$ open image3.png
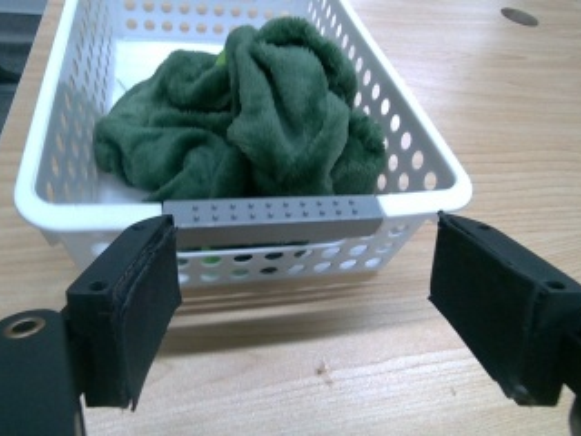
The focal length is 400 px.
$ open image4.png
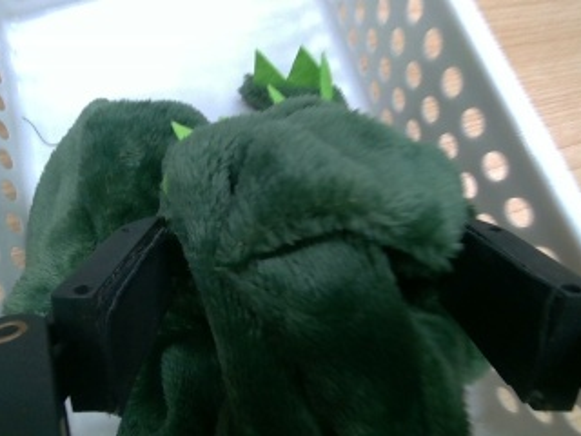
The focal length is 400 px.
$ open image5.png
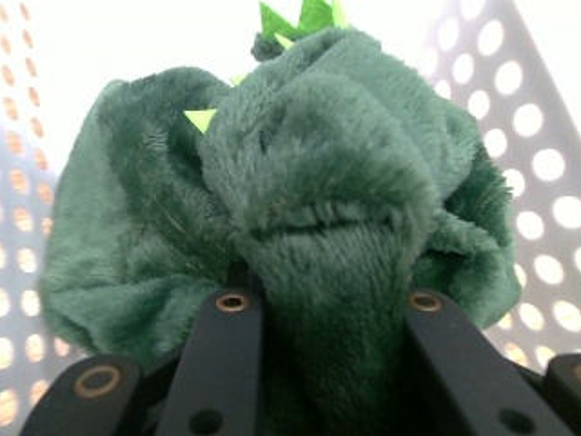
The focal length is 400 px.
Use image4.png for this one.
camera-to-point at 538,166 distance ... 0.099 meters
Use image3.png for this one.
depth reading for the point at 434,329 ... 0.209 meters
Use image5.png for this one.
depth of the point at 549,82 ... 0.107 meters
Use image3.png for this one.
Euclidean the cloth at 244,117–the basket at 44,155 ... 0.078 meters
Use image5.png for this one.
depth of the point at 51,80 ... 0.169 meters
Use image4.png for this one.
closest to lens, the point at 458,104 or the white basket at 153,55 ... the point at 458,104
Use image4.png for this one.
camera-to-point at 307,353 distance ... 0.071 meters
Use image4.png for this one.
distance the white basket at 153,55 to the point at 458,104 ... 0.139 meters
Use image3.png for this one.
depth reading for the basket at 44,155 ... 0.138 meters
